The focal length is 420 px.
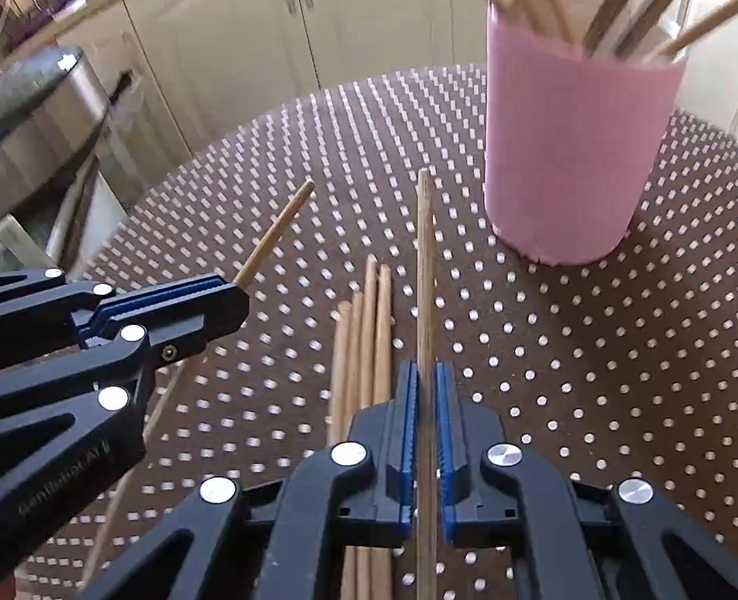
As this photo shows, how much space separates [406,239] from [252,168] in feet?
0.406

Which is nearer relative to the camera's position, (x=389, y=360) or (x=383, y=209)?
(x=389, y=360)

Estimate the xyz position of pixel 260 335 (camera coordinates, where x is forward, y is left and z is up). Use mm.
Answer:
(201, 53, -18)

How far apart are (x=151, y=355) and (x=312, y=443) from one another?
0.084m

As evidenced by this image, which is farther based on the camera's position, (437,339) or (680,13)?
(680,13)

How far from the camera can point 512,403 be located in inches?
6.46

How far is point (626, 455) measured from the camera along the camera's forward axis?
0.142m

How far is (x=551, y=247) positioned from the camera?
0.614 ft

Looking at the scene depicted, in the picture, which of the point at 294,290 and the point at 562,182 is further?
the point at 294,290

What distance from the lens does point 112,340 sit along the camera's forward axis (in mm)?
104

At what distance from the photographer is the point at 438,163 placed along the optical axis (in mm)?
242

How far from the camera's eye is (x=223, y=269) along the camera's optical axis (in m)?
0.225

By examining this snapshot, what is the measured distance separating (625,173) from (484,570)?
17.1cm

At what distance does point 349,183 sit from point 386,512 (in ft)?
0.677

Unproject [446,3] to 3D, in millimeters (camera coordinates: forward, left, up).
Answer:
(991, -202, 863)

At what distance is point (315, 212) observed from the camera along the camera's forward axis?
0.774ft

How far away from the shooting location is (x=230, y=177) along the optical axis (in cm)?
26.7
